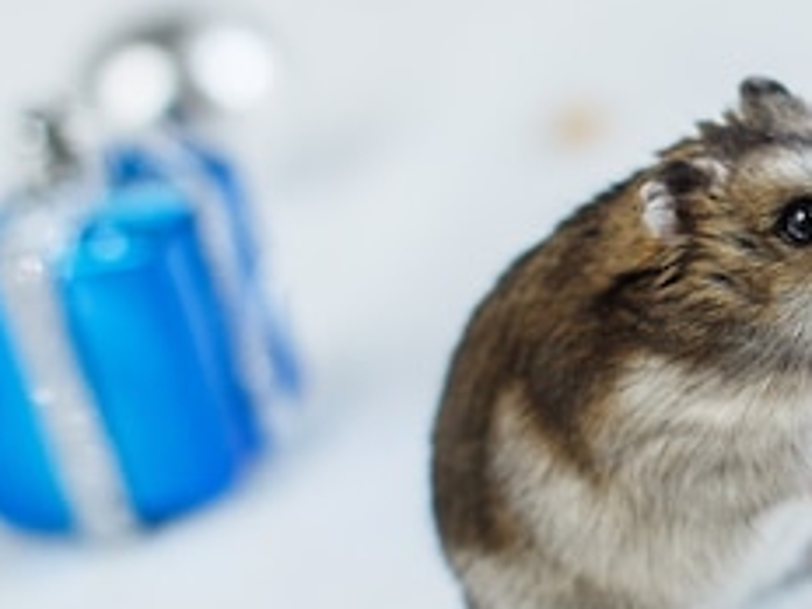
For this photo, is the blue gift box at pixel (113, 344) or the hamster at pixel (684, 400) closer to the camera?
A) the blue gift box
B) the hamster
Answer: B
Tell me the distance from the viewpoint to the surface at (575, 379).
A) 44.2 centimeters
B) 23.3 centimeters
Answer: B
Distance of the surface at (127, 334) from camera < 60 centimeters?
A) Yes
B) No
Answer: A
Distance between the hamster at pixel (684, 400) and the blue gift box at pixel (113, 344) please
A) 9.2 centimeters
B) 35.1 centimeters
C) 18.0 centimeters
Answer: A
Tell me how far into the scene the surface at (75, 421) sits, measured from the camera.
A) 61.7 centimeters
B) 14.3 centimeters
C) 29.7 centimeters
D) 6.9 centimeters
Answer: C
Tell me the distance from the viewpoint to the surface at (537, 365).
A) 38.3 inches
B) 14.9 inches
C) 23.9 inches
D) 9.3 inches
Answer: D
